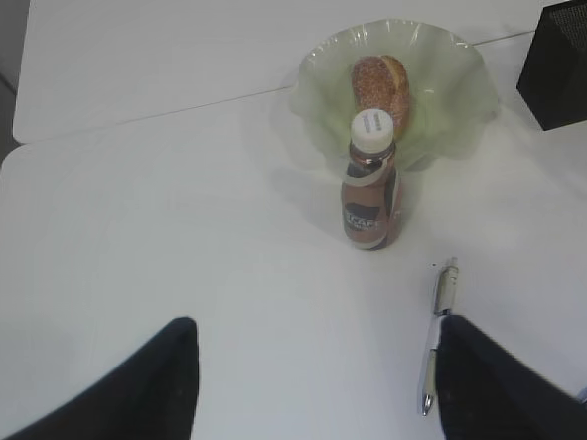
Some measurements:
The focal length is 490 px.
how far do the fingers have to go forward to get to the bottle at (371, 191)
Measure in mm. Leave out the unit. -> 286
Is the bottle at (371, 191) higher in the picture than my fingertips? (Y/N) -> Y
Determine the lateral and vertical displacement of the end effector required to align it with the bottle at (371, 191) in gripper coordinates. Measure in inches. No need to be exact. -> right 2 / down 2
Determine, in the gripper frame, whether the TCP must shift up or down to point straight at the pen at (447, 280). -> down
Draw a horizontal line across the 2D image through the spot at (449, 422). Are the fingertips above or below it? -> above
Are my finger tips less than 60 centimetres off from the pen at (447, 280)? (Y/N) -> Y
